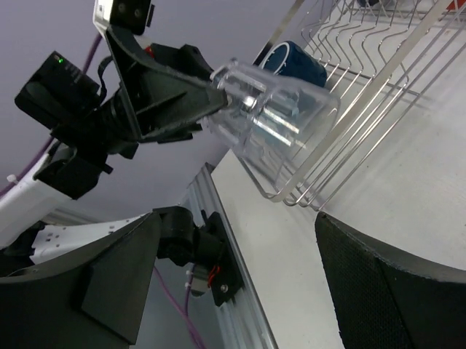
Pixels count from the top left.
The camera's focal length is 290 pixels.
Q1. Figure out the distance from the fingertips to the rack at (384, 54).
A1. about 434 millimeters

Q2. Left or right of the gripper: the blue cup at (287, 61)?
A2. right

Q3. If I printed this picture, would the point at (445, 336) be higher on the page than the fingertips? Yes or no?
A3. no

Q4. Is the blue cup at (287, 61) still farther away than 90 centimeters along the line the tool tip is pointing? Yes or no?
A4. no

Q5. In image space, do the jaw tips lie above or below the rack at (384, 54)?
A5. below

